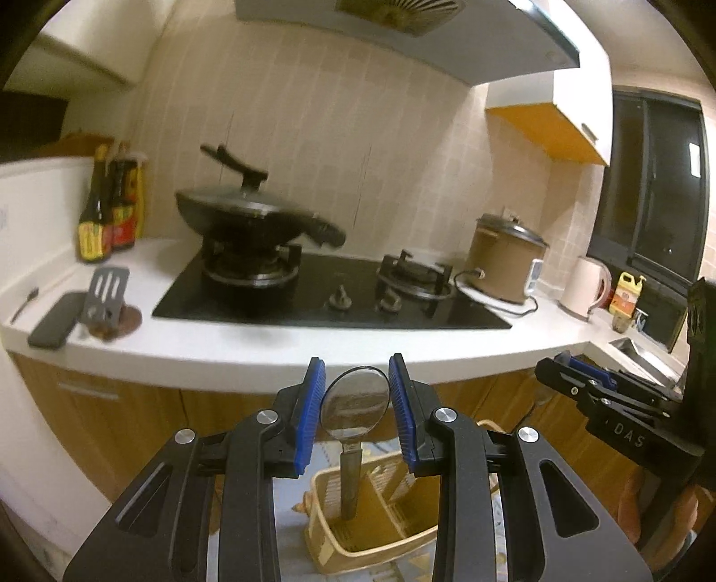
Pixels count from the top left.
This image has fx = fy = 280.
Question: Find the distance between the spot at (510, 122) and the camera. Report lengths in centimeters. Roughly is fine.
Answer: 86 centimeters

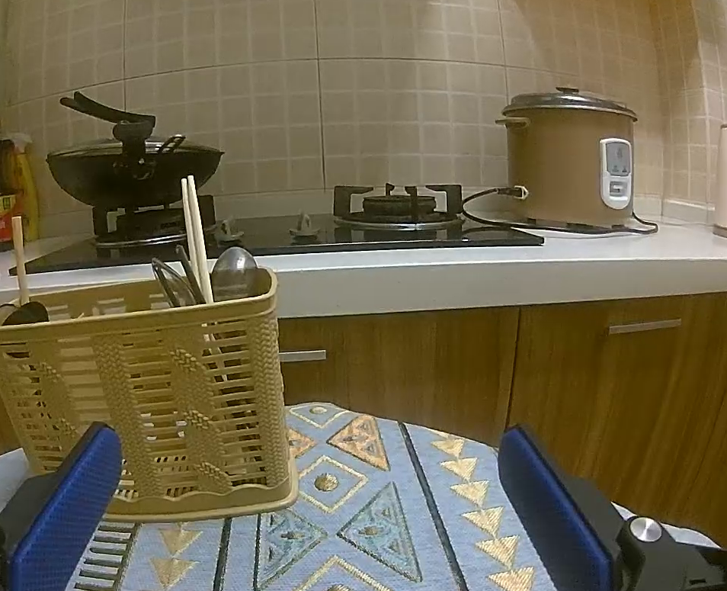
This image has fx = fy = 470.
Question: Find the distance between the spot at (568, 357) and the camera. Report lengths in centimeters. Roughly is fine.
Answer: 55 centimeters

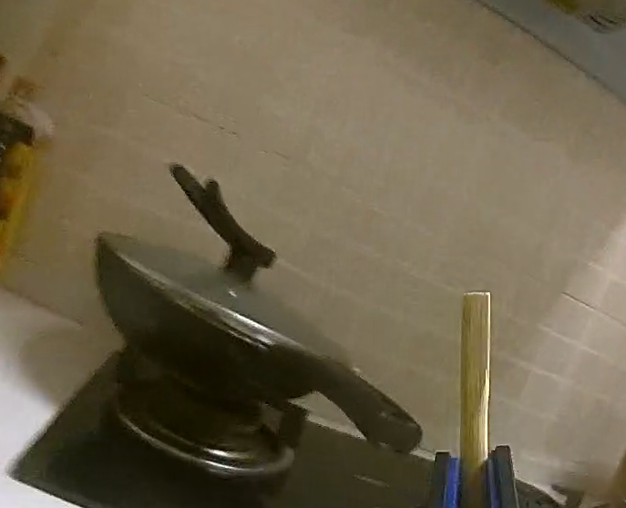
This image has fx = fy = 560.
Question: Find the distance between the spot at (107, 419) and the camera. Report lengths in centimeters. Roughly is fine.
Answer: 53 centimeters

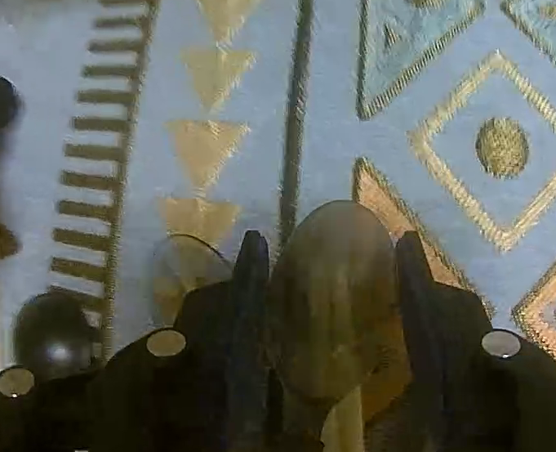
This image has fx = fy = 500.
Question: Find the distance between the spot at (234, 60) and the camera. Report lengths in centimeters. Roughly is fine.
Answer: 16 centimeters

